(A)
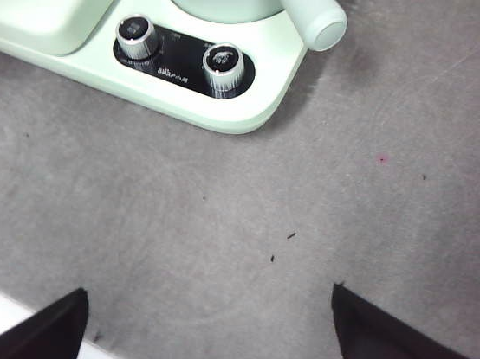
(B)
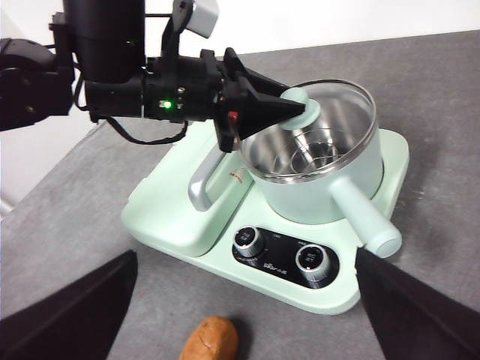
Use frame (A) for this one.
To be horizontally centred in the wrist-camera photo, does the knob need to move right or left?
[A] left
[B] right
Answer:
[B]
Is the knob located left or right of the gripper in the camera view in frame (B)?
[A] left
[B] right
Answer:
[B]
